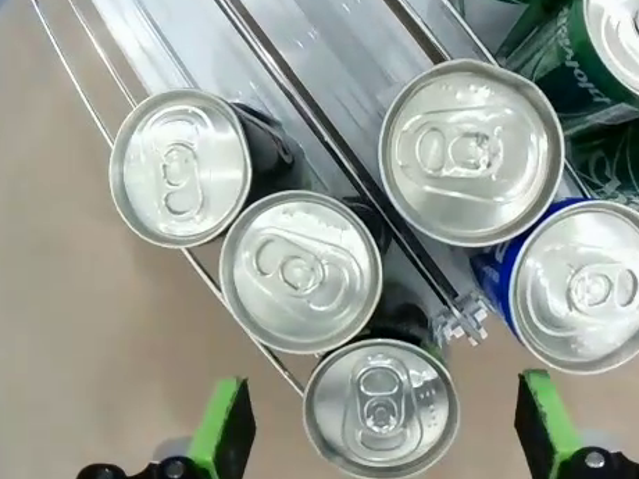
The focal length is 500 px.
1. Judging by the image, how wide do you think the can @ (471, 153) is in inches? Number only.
2.0
